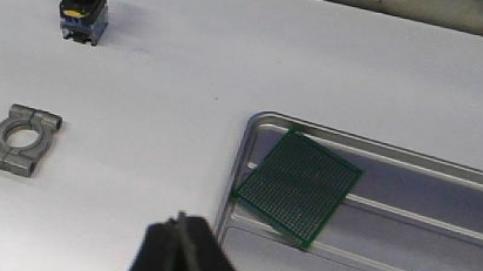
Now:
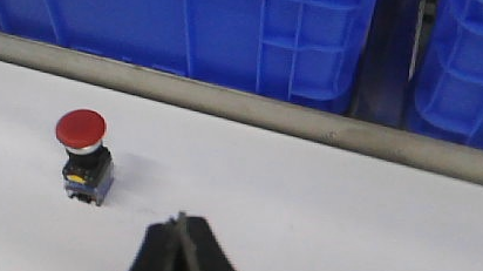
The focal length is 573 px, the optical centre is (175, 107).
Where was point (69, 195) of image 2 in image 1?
[65, 36]
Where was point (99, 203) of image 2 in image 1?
[94, 43]
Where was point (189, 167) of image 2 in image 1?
[181, 15]
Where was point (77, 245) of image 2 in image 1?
[76, 78]
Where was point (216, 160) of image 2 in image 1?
[207, 9]
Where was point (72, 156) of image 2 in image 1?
out of view
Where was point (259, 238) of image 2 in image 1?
[250, 73]
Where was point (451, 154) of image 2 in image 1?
out of view
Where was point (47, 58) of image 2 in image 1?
out of view
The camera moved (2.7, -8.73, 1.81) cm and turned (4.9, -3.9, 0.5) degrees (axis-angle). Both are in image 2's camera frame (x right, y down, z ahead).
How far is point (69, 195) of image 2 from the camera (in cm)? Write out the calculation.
Same point in image 1: (65, 36)
Lens distortion: small
Corrected for the turn = (65, 36) rotated by (-4.9, 3.9, -0.5) degrees = (105, 87)
Disparity in y = 87 − 195 = -108 px
Pixels from centre = 87 − 107 = -20 px
Depth = (focal length × move down − pixels from centre × move ahead) ÷ disparity = (573 × (-8.73) − (-20) × 1.81) ÷ (-108) = (-5002.29 − (-36.2)) ÷ (-108) = -4966.09 ÷ (-108) = 46.0 cm
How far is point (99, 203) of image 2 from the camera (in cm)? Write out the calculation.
Same point in image 1: (94, 43)
Lens distortion: small
Corrected for the turn = (94, 43) rotated by (-4.9, 3.9, -0.5) degrees = (134, 93)
Disparity in y = 93 − 203 = -110 px
Pixels from centre = 93 − 107 = -14 px
Depth = (focal length × move down − pixels from centre × move ahead) ÷ disparity = (573 × (-8.73) − (-14) × 1.81) ÷ (-110) = (-5002.29 − (-25.34)) ÷ (-110) = -4976.95 ÷ (-110) = 45.2 cm
